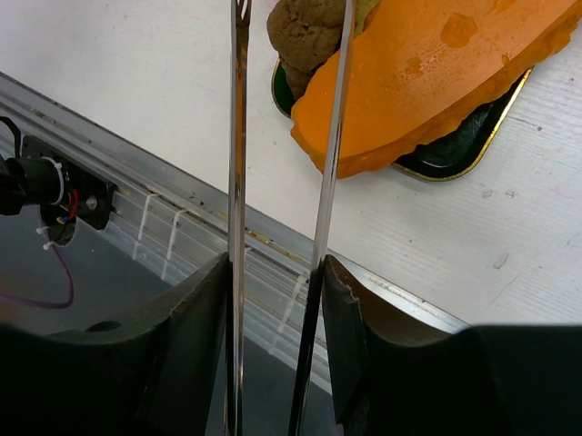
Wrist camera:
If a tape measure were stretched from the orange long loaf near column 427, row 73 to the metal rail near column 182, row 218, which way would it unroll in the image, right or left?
left

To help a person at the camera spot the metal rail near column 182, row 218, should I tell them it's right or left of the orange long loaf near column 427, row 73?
left

